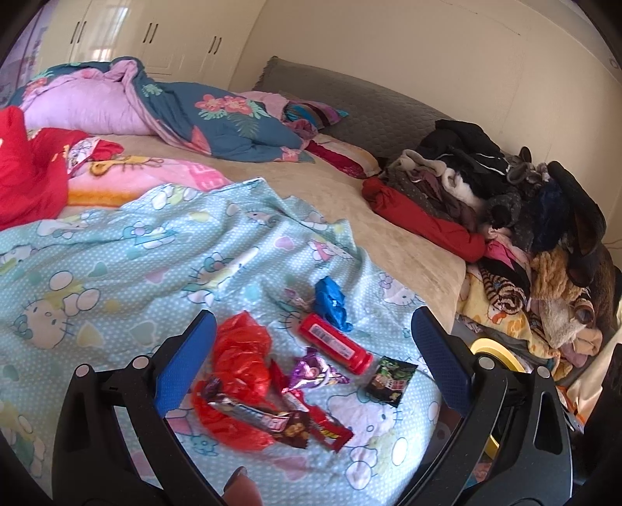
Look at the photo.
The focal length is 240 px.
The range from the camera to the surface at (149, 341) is 7 inches.
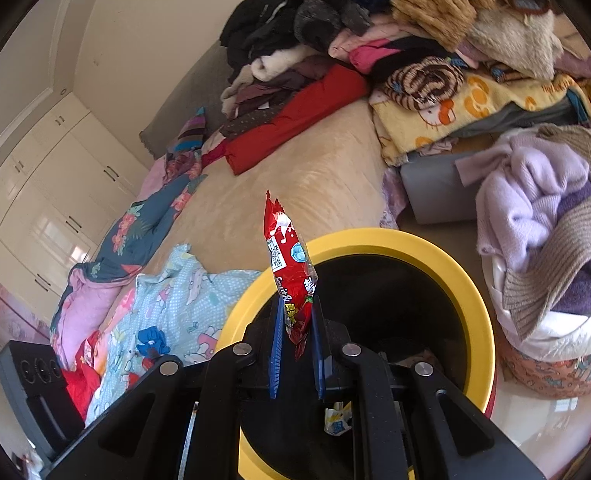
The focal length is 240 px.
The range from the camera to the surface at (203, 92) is 50 inches.
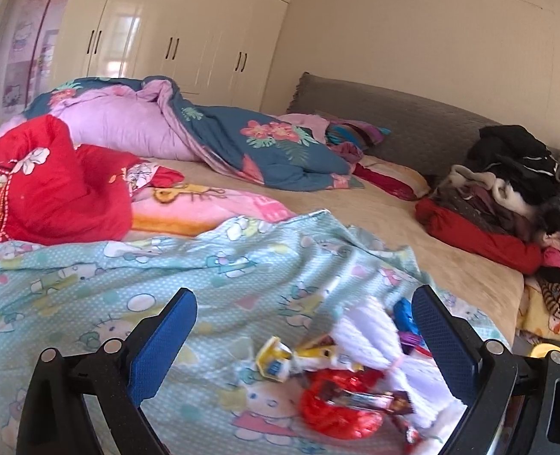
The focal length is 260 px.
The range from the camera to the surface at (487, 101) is 46 inches.
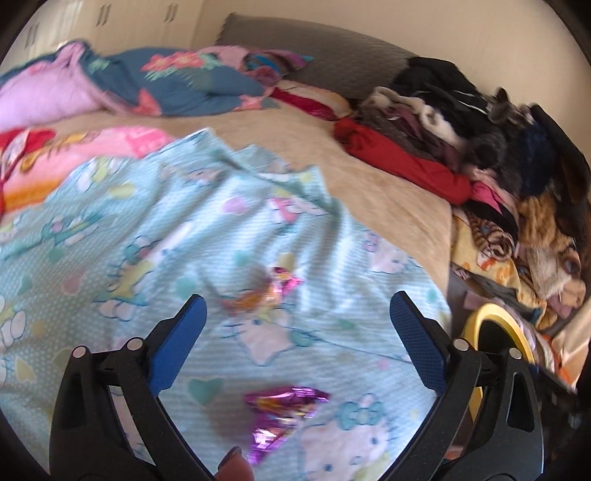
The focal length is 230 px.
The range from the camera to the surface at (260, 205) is 11 inches.
